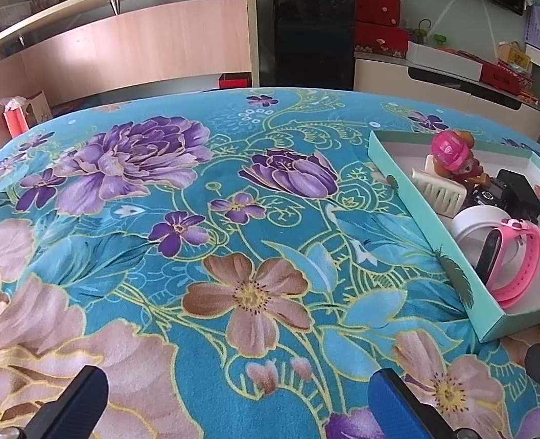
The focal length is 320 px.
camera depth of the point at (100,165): 0.311m
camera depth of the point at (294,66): 1.231m
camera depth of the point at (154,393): 0.132m
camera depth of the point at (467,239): 0.218m
